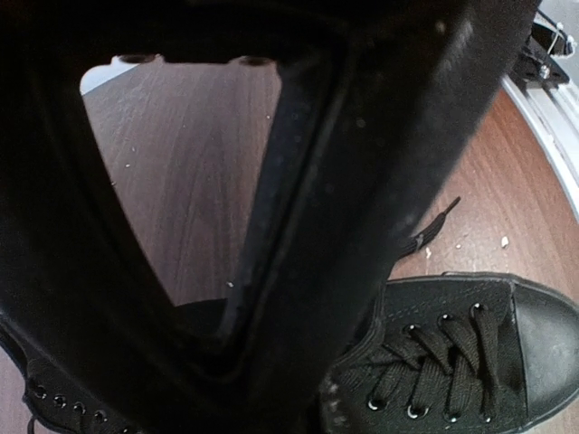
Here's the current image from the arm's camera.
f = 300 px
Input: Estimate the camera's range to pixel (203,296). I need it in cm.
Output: 20 cm.
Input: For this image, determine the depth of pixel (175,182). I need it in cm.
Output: 25 cm.
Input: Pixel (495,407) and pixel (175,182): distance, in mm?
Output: 273 mm.
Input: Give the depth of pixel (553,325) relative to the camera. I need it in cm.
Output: 10 cm.
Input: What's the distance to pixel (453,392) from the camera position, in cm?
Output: 10 cm.
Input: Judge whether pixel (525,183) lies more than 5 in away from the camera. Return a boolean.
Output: True
